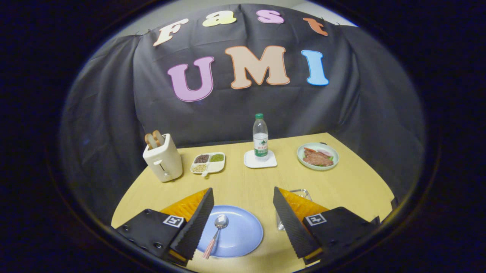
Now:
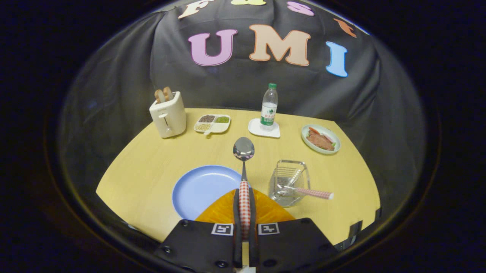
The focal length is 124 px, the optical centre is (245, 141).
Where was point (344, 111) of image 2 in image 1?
[334, 119]
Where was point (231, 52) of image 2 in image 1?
[212, 83]
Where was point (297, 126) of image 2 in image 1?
[291, 149]
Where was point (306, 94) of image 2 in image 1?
[294, 113]
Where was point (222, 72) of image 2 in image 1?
[207, 106]
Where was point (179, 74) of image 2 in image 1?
[165, 113]
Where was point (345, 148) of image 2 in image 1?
[343, 156]
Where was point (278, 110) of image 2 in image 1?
[269, 138]
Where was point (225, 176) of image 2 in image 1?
[232, 213]
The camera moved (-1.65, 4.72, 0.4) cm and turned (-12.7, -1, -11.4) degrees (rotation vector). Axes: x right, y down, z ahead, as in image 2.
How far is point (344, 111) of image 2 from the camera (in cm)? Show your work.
Match in image 1: (334, 119)
Lens distortion: too large to triangulate
Depth by eye ~ 67.2 cm
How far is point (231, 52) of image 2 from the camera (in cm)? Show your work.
Match in image 1: (212, 83)
Lens distortion: too large to triangulate
Depth by eye ~ 53.7 cm
